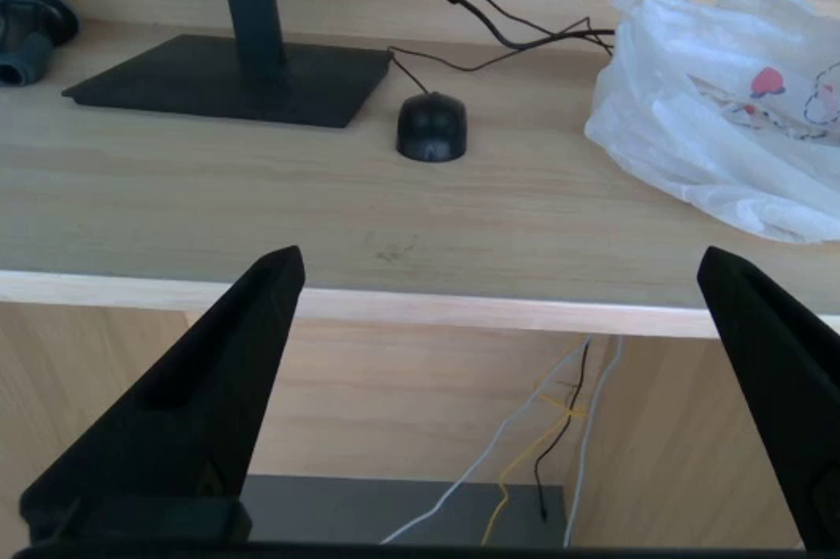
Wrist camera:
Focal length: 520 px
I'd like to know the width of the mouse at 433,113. around 46 mm
